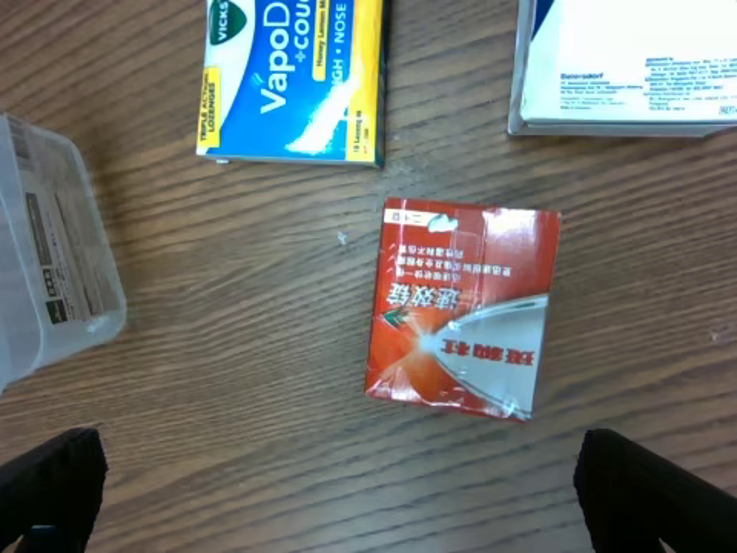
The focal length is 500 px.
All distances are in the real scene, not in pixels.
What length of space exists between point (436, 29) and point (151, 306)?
0.645ft

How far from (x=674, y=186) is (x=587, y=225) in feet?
0.125

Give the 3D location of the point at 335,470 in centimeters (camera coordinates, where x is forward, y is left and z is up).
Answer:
(25.0, 1.7, -9.8)

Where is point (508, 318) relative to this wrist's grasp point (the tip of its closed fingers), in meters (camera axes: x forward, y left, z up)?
(0.110, -0.063, 0.017)

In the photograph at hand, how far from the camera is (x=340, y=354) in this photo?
9.66 inches

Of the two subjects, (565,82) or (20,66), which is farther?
(20,66)

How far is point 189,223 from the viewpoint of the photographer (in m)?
0.251

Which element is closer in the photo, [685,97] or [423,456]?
[685,97]

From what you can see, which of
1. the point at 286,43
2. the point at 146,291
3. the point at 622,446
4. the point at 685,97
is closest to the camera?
the point at 622,446

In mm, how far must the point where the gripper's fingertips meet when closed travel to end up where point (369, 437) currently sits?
158

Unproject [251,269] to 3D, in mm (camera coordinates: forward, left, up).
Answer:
(248, 59, 3)

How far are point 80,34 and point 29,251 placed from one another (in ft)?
0.441

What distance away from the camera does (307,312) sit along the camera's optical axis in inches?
9.69

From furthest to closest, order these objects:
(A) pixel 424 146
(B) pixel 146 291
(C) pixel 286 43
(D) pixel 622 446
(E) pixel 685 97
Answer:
(B) pixel 146 291 > (A) pixel 424 146 > (C) pixel 286 43 > (E) pixel 685 97 > (D) pixel 622 446

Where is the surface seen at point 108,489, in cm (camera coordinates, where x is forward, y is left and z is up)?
(26.8, 14.6, -11.9)

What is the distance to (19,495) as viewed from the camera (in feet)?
0.223

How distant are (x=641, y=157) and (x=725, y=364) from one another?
0.315 ft

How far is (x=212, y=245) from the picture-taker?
0.250 metres

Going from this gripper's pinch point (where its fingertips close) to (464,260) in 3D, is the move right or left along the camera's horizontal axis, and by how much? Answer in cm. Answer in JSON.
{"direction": "right", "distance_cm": 4.6}

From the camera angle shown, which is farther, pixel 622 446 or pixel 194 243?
pixel 194 243

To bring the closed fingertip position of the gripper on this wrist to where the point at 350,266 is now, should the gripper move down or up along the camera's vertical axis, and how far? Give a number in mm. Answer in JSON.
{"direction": "up", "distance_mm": 39}

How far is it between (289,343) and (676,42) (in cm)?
20.0

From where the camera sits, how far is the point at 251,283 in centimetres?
24.9

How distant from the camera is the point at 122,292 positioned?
9.86 inches

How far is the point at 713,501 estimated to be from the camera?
0.224ft

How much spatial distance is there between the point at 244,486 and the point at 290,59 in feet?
0.689

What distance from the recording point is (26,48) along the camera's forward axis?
0.255 metres
